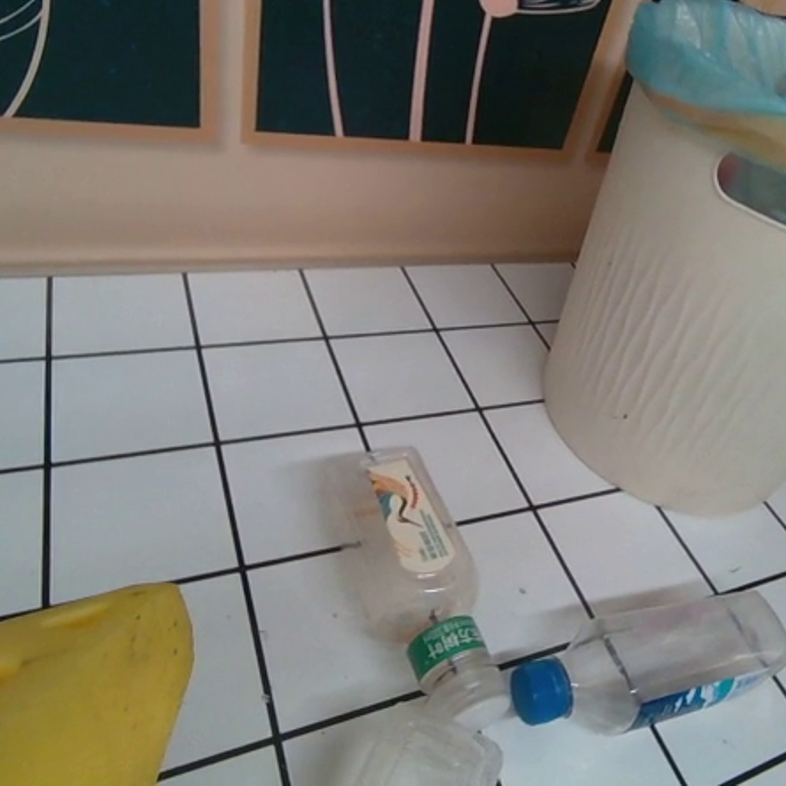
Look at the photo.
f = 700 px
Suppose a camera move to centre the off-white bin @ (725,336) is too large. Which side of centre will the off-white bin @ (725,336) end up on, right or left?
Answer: Left.
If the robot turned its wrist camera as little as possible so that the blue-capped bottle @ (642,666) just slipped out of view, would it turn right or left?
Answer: Left.
